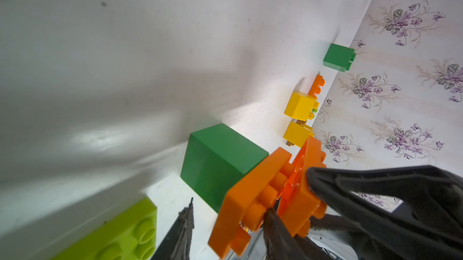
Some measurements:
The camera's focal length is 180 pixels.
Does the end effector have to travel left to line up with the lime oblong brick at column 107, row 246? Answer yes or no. yes
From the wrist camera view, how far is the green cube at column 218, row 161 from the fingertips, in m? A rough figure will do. 0.03 m
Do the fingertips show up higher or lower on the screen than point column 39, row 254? higher
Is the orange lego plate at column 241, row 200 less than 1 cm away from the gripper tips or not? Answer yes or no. no
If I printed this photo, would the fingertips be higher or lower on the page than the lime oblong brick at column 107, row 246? higher
